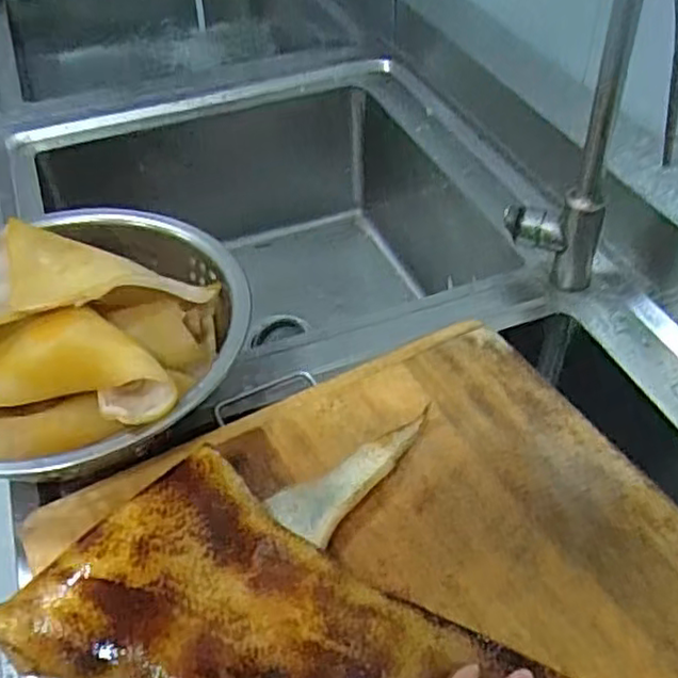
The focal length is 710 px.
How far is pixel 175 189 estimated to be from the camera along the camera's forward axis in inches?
47.57

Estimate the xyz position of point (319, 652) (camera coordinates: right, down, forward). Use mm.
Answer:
(-13, 204, 454)

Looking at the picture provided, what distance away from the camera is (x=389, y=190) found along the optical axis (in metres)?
1.24

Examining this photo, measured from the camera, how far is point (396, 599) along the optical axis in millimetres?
493

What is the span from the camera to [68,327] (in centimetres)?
61.1

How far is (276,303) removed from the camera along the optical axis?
1158 millimetres

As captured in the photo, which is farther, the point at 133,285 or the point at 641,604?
the point at 133,285

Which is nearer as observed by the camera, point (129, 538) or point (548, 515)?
point (129, 538)

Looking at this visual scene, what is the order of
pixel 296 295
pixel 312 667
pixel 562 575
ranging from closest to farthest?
1. pixel 312 667
2. pixel 562 575
3. pixel 296 295

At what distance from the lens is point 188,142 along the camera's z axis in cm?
116.8

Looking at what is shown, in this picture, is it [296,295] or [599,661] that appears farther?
[296,295]

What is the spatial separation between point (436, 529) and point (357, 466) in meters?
0.08

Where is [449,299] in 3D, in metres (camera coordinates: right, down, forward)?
(0.119, -0.042, 0.767)

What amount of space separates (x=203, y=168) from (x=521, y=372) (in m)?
0.75

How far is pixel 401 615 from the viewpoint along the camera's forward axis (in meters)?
0.48

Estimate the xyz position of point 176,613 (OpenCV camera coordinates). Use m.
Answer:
(-0.105, 0.178, 0.458)

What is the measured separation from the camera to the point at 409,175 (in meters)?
1.21

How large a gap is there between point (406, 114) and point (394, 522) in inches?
28.99

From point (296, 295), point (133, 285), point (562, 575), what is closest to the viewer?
point (562, 575)

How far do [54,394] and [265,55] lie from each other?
872 millimetres

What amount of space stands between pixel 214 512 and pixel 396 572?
0.14m

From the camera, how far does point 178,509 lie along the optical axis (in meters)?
0.51

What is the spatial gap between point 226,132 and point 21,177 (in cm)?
32.0
